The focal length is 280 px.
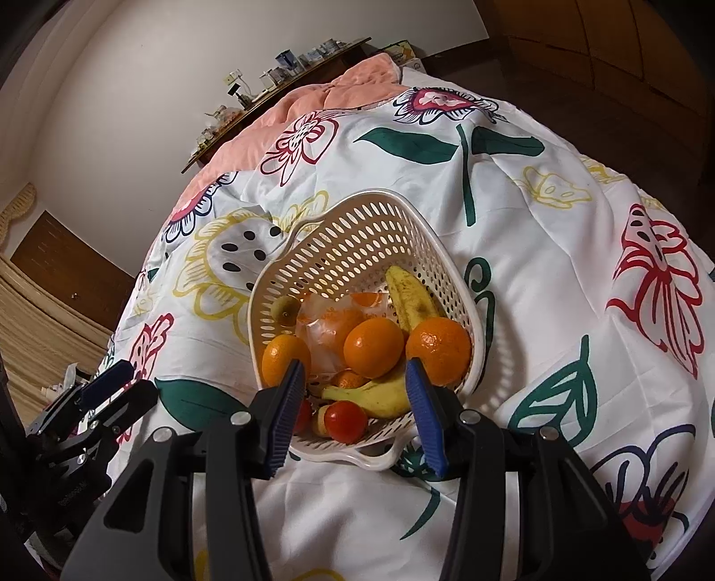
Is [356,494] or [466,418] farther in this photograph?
[356,494]

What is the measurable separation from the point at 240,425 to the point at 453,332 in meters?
0.116

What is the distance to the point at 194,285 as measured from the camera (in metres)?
0.253

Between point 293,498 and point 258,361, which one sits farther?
point 258,361

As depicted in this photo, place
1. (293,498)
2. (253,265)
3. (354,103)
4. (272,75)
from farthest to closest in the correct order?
(272,75) > (354,103) > (253,265) > (293,498)

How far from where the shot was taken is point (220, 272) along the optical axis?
0.271 meters

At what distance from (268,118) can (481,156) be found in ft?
3.360

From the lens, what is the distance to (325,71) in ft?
5.552

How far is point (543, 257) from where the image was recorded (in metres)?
0.163

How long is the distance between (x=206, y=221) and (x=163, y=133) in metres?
2.821

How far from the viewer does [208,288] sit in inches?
9.93

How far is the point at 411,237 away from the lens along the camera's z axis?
0.658ft

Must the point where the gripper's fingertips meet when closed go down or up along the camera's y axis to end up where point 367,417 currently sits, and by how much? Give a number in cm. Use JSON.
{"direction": "down", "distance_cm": 4.8}

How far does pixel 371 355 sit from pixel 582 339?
0.127 metres

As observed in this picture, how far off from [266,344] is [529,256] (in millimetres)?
220

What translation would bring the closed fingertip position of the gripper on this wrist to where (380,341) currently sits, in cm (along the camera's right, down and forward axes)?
(1.5, -0.6, 4.5)

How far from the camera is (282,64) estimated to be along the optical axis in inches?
65.30

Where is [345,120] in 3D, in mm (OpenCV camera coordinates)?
(-16, -280, 379)

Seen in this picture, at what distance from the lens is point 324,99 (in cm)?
74.8

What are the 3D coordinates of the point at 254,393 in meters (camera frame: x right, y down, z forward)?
(-0.080, 0.078, 0.198)

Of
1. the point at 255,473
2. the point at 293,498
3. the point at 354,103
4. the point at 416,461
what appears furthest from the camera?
the point at 354,103

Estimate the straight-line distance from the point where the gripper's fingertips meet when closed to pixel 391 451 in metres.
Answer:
0.053

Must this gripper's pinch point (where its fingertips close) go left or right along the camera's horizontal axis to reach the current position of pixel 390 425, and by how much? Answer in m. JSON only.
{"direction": "right", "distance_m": 0.022}

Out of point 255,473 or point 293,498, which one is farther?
point 293,498

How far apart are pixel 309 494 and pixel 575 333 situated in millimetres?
184

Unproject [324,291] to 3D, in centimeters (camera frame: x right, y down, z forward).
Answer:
(-2.8, -0.3, 25.0)

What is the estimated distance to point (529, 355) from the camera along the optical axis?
139 millimetres
